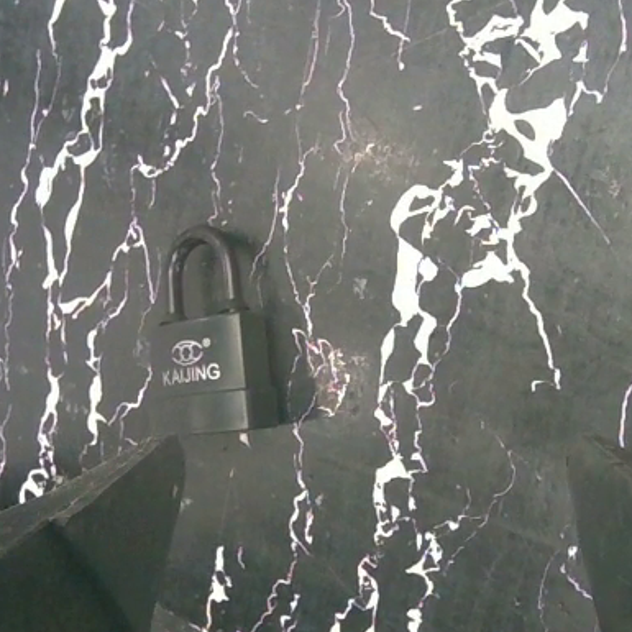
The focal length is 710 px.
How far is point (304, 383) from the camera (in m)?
0.294
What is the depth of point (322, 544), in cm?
29.3
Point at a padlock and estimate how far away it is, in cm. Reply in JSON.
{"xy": [212, 376], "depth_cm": 28.3}
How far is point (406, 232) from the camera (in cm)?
26.7
